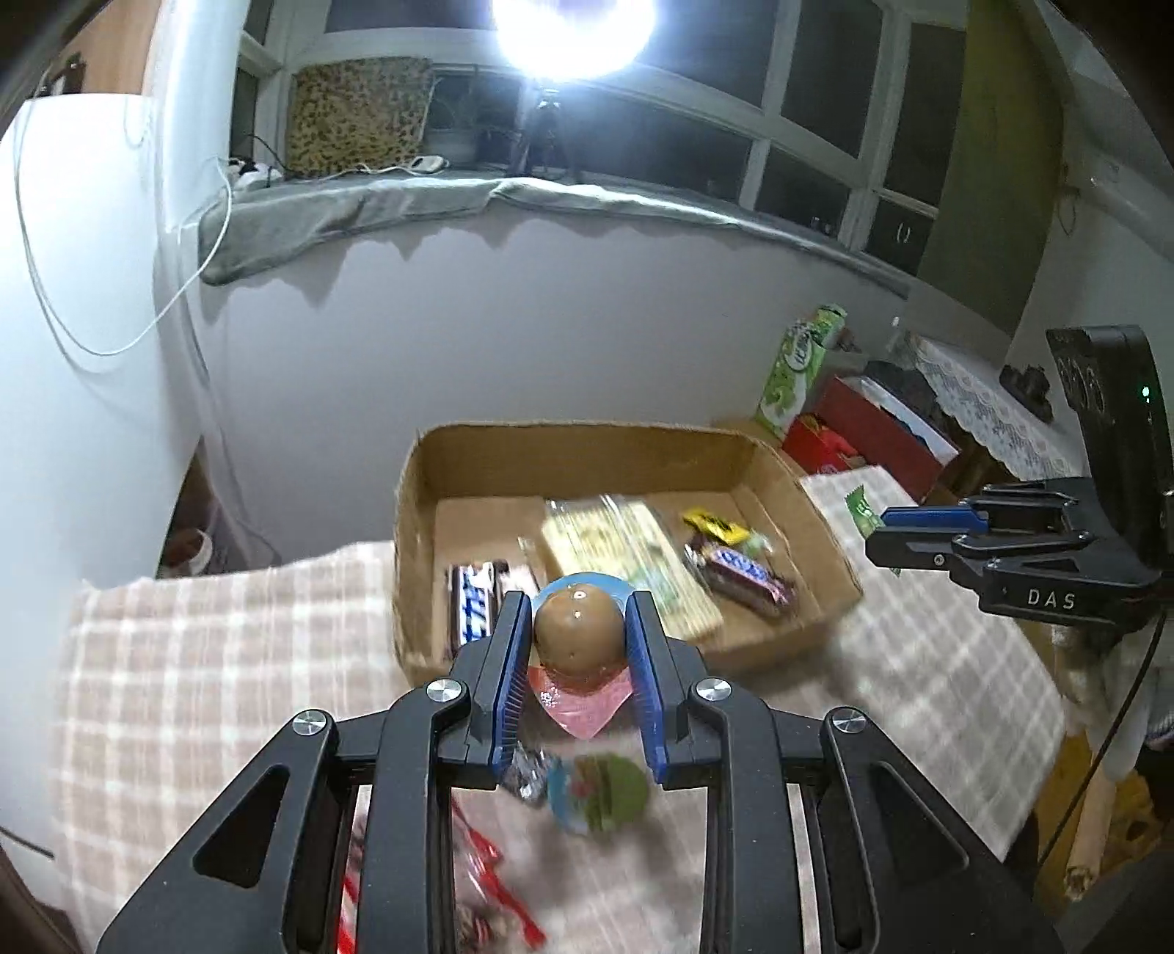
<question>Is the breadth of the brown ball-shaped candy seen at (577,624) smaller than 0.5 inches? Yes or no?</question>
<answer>no</answer>
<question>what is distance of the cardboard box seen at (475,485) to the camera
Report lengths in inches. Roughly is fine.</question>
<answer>Estimated at 12 inches.</answer>
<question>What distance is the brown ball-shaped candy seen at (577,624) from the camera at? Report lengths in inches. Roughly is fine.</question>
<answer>4 inches.</answer>
